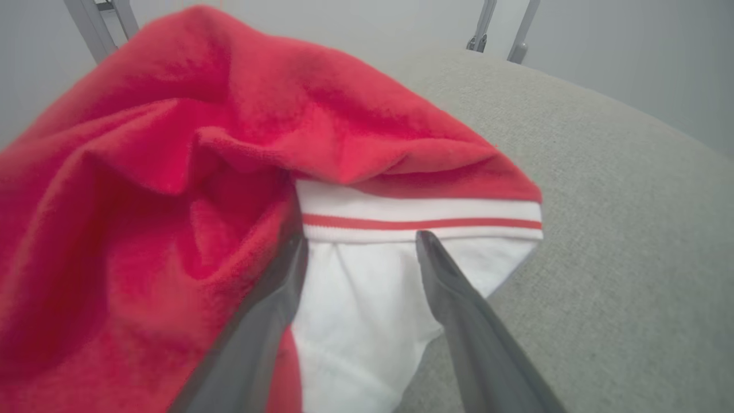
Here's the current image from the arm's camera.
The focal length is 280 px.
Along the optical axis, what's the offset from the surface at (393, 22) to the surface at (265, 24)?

Close to -0.169 m.

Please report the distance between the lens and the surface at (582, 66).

The camera is 0.743 m from the surface at (582, 66).

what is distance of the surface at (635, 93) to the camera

Roughly 0.672 m.

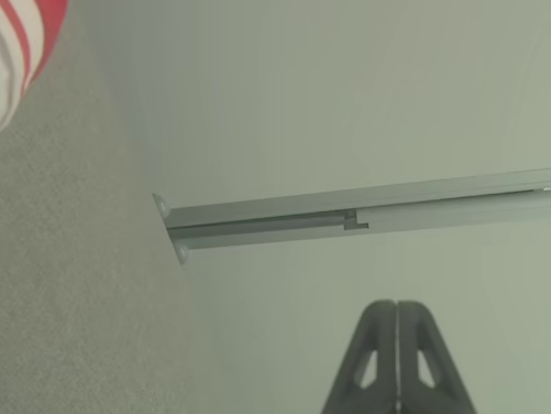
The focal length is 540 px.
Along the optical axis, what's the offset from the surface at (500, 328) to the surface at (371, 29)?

Close to -0.138 m.

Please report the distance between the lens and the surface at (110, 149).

The camera is 0.372 m from the surface at (110, 149).

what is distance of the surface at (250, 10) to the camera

Roughly 0.643 m.

